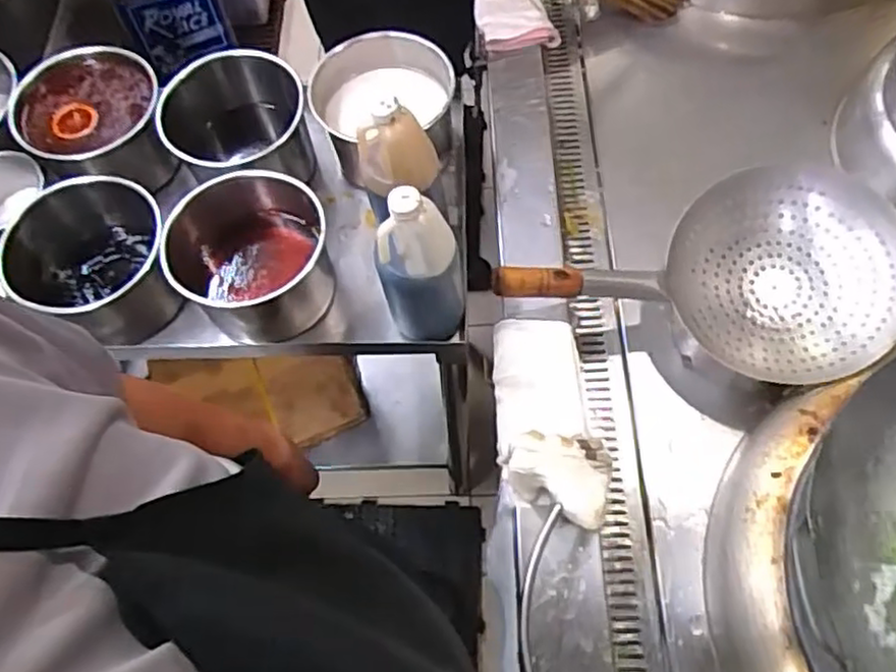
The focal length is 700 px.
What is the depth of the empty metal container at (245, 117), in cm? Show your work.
Edge pixels: (154, 118), (305, 119)
True span ≈ 19.5 cm
Span in pixels = √((305 - 154)² + (119 - 118)²) = 151 px
Distance = focal length · true span / span in pixels = 700 · 19.5 / 151 = 90.4 cm
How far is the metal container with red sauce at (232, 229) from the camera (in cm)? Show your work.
Edge pixels: (159, 262), (332, 262)
True span ≈ 19.9 cm
Span in pixels = 332 - 159 = 173 px
Distance = focal length · true span / span in pixels = 700 · 19.9 / 173 = 80.5 cm
